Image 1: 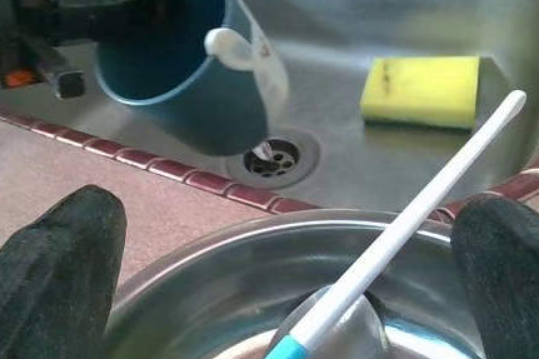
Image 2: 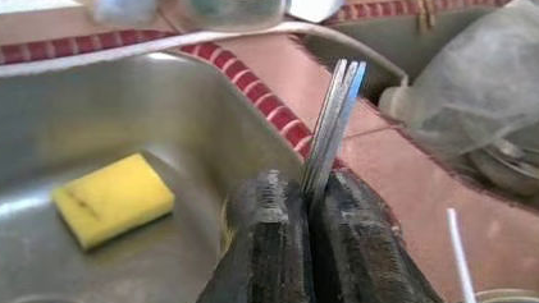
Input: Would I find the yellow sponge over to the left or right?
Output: left
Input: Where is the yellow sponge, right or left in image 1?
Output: right
